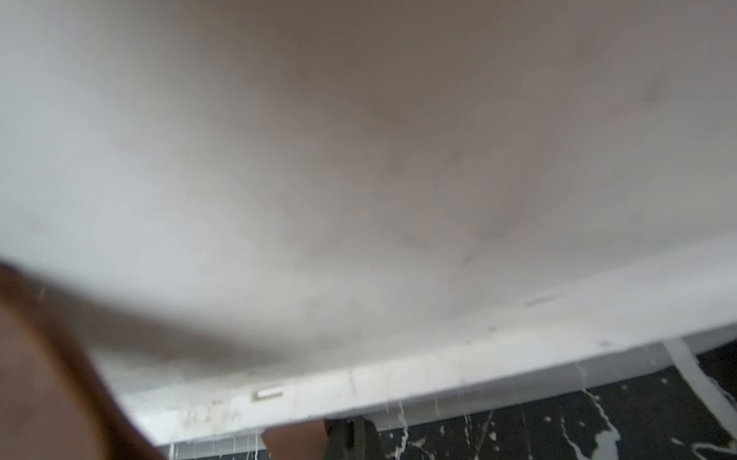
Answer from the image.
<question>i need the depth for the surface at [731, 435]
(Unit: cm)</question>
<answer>10.7 cm</answer>
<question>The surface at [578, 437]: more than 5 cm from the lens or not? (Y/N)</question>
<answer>Y</answer>
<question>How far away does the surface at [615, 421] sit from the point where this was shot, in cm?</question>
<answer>11.6 cm</answer>
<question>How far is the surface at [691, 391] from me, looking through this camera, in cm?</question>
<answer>11.5 cm</answer>
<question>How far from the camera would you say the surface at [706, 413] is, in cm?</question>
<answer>11.1 cm</answer>
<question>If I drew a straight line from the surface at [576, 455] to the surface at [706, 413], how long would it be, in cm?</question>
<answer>4.5 cm</answer>
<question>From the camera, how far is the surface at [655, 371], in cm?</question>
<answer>12.1 cm</answer>
